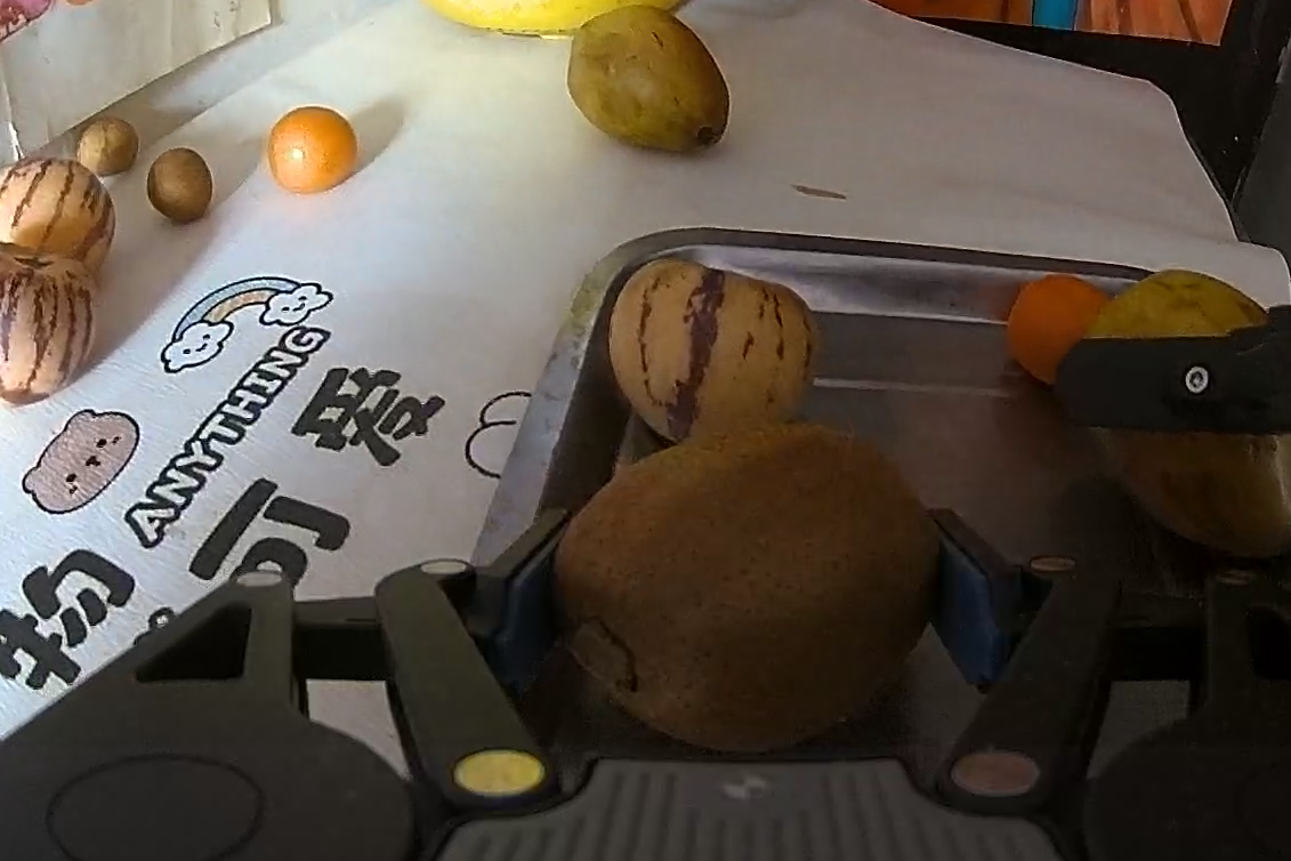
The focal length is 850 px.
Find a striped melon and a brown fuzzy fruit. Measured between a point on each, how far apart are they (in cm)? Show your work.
Striped melon: pixel (19, 311), depth ≈ 15.9 cm
Brown fuzzy fruit: pixel (749, 585), depth ≈ 11.0 cm
Offset across the image ≈ 19.3 cm
Depth offset = 15.9 − 11.0 = 4.9 cm
Straight-line distance = √(offset across the image² + depth offset²) = √(19.3² + 4.9²) = 19.9 cm
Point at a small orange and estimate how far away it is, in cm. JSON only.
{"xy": [312, 151], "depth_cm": 26.9}
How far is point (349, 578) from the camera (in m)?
0.159
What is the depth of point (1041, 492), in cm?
19.3
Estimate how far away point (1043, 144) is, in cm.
37.7
